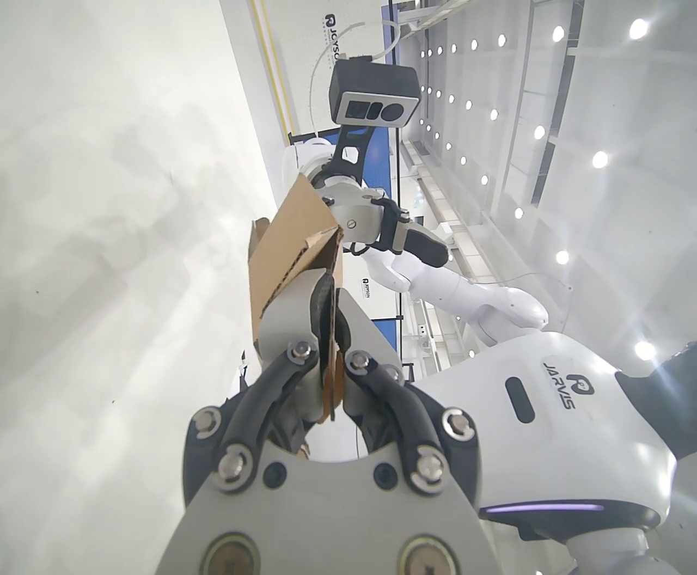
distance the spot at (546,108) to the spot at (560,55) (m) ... 0.73
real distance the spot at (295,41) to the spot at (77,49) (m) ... 2.97
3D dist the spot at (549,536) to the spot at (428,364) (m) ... 5.28
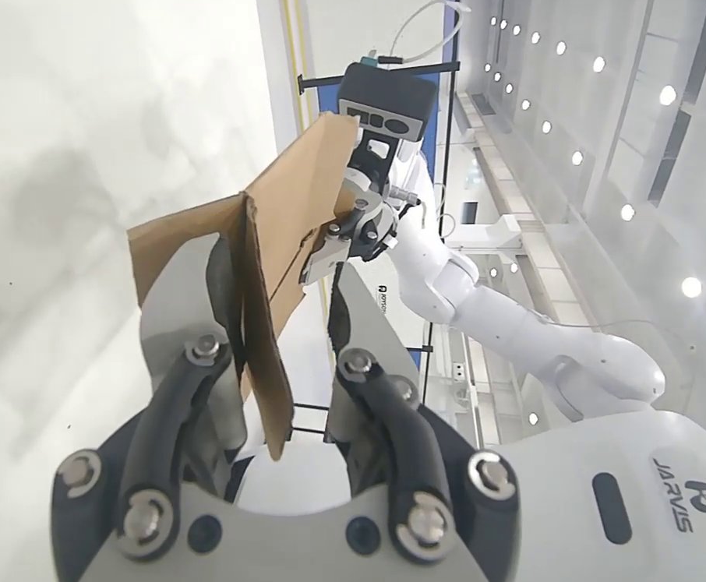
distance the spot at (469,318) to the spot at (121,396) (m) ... 0.48
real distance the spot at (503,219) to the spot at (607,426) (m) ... 6.55
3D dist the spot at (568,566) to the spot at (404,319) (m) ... 3.89
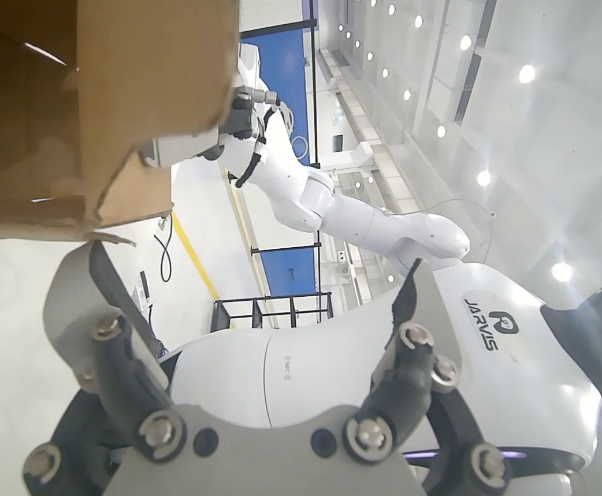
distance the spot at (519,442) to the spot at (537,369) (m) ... 0.08
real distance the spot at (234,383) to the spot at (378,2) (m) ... 7.82
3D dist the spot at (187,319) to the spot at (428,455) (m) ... 1.92
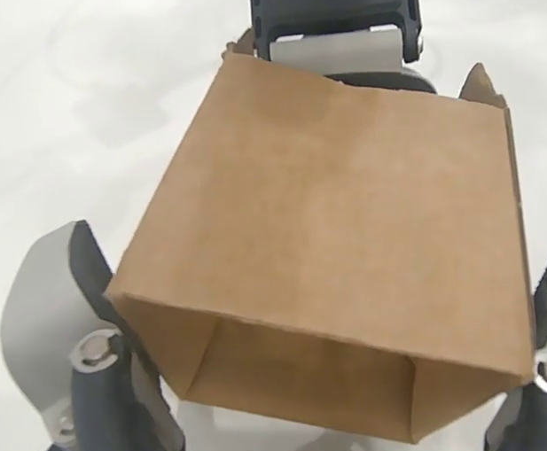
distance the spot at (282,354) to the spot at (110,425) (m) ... 0.07
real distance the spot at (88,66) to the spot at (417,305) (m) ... 0.24
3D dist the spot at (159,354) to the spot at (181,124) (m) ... 0.15
